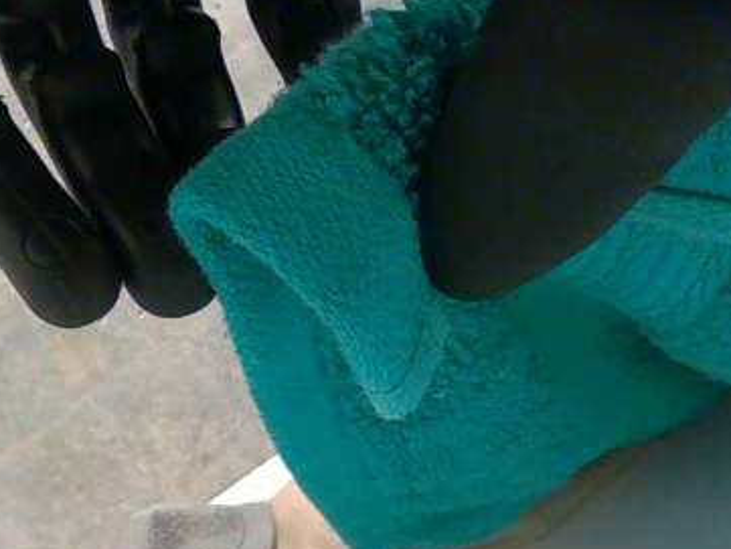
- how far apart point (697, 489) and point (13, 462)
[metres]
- 0.458 metres
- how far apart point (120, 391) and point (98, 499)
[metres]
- 0.085 metres
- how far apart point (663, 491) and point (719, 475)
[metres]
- 0.021 metres
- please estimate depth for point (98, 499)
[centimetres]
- 57.7 centimetres
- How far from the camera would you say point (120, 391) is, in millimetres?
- 577 millimetres
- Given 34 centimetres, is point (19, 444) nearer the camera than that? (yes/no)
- no
